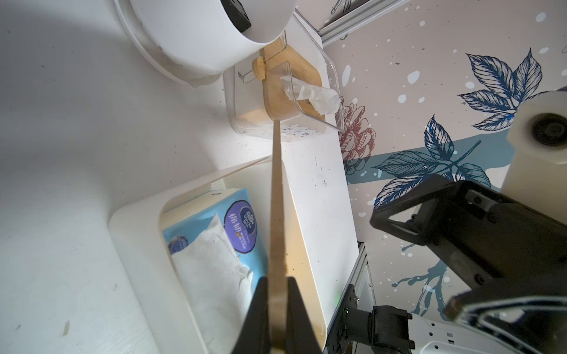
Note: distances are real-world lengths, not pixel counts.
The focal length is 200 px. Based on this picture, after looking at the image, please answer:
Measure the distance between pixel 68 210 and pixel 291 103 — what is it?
8.73 inches

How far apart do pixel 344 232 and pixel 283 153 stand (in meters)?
0.35

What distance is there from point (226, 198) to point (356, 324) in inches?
18.77

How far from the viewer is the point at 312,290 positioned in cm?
21.5

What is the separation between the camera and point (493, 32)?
0.50 meters

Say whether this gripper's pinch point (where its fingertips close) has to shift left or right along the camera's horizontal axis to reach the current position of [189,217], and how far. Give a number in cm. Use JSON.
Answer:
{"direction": "left", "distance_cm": 6.8}

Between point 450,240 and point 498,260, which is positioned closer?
point 498,260

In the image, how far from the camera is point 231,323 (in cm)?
14.9

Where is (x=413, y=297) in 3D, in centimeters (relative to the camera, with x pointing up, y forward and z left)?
(-41.3, 70.5, -47.4)

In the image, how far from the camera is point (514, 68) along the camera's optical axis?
0.49 m

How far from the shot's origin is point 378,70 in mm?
653

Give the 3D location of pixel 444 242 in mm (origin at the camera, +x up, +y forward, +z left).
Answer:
(-56, 171, -142)

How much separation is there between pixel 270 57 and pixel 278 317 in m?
0.24

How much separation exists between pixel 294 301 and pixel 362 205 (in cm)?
74.7

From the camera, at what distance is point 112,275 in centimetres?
15.6

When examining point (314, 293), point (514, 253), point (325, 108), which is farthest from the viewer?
point (325, 108)

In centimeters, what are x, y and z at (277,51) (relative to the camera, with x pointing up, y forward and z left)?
(12.9, 22.4, 0.3)

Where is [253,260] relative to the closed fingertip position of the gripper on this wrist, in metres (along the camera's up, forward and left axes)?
(-0.026, 0.092, 0.025)

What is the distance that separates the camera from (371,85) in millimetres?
672

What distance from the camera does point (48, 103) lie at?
140mm

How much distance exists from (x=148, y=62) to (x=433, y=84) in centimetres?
70.7

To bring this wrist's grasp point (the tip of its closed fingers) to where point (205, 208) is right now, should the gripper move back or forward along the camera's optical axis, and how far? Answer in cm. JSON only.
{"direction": "forward", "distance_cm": 6.9}

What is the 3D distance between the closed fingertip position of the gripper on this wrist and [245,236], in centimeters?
9.7

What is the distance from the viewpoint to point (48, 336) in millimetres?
127

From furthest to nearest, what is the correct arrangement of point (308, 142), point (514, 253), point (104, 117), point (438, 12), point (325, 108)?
point (438, 12)
point (308, 142)
point (325, 108)
point (104, 117)
point (514, 253)

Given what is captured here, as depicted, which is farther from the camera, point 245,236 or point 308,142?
point 308,142

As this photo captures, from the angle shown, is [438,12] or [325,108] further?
[438,12]
